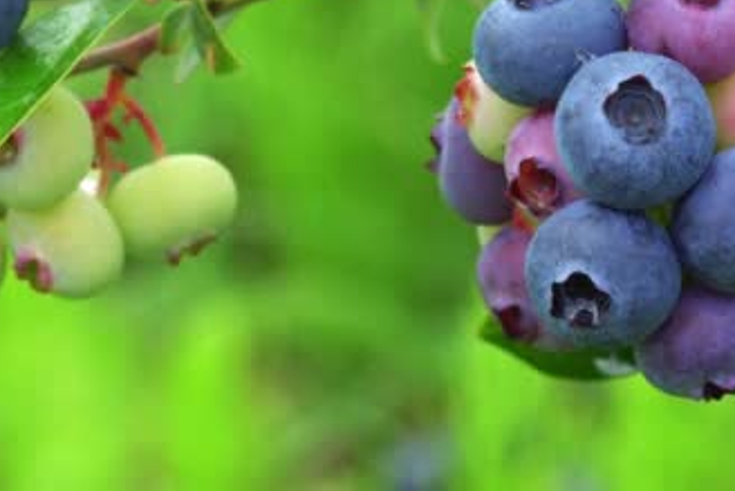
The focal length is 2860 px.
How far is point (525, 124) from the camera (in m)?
0.279
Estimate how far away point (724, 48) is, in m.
0.275
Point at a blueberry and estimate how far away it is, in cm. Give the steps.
Position in the image: (635, 131)
Opposite edges: (563, 93), (704, 167)
Span in pixels = sqrt((704 - 563)^2 + (167 - 93)^2) = 159 px
Physical span: about 1.5 cm
Distance from the camera = focal length * physical span / span in pixels = 2860 * 1.5 / 159 = 27.0 cm
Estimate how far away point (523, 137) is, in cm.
27.8
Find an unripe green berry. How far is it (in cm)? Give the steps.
Position in the image: (173, 205)
Opposite edges: (119, 223), (236, 187)
Span in pixels = sqrt((236 - 119)^2 + (223 - 187)^2) = 122 px
Physical span: about 1.4 cm
Distance from the camera = focal length * physical span / span in pixels = 2860 * 1.4 / 122 = 32.8 cm
